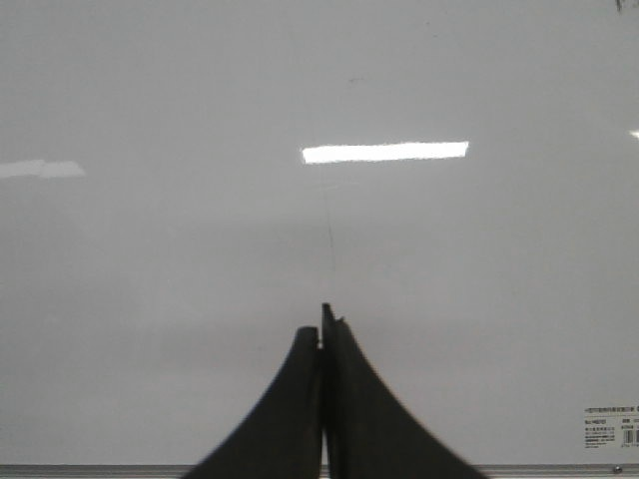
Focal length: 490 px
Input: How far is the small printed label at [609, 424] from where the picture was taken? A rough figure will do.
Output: 0.33 m
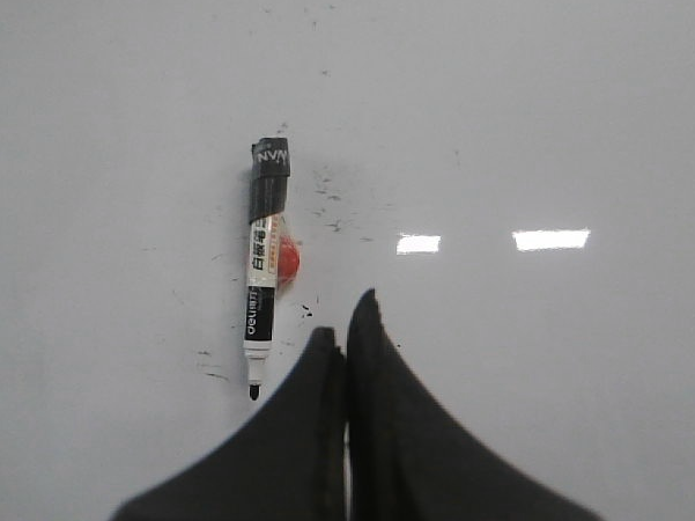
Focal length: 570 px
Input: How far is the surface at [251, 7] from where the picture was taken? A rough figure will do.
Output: 0.33 m
